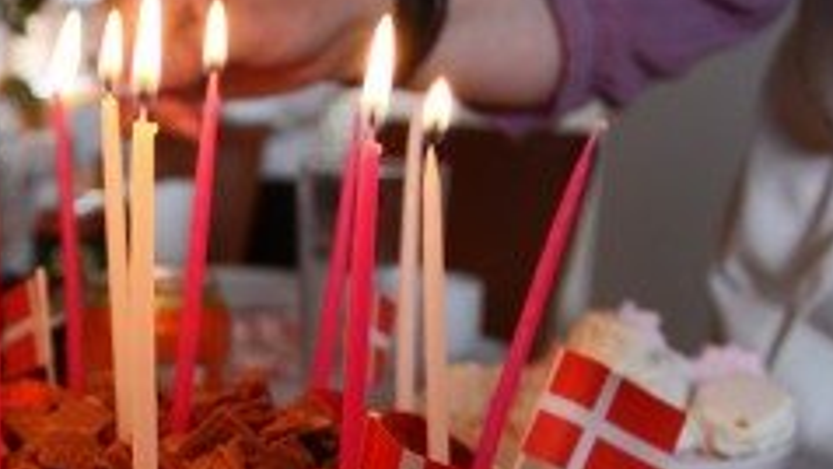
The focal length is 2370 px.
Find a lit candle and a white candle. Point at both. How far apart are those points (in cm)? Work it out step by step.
Lit candle: pixel (365, 271), depth ≈ 68.8 cm
White candle: pixel (113, 211), depth ≈ 72.5 cm
Difference across the image ≈ 7.6 cm
Depth difference = 72.5 − 68.8 = 3.7 cm
Straight-line distance = √(difference across the image² + depth difference²) = √(7.6² + 3.7²) = 8.5 cm
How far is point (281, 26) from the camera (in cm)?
100.4
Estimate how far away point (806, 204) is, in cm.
110.2
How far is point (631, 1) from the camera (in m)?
1.07
